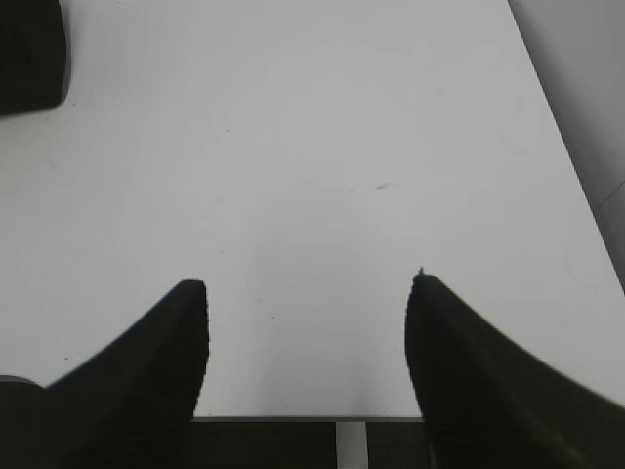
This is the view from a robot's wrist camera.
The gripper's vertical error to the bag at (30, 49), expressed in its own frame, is 4.1 cm up.
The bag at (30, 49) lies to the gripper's left.
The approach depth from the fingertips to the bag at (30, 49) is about 25.6 cm.
